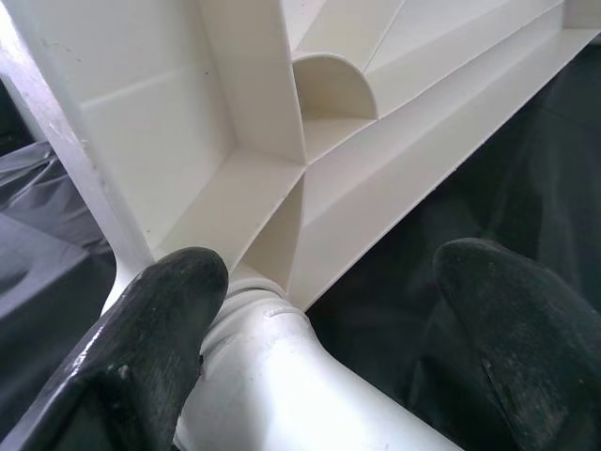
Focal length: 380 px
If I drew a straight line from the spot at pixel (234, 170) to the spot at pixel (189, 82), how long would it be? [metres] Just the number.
0.031
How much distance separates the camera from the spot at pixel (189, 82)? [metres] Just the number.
0.116
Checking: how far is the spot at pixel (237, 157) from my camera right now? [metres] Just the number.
0.134
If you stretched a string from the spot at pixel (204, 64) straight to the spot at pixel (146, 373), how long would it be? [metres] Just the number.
0.092
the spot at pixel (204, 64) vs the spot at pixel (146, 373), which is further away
spot at pixel (204, 64)
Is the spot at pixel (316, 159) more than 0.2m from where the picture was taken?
no
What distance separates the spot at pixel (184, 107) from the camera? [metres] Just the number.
0.118
